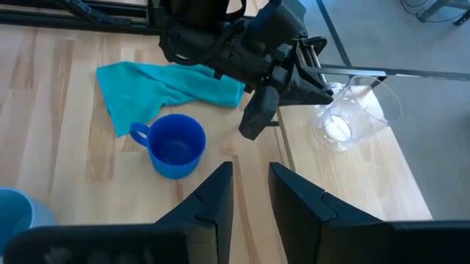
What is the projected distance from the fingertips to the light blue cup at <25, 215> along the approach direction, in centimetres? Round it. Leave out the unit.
17

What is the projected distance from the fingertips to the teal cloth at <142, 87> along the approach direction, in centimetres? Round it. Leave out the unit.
36

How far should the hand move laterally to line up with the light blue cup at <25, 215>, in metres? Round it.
0.30 left

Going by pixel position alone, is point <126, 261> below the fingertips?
yes

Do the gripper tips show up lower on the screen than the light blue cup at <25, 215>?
no

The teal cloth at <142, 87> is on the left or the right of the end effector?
left

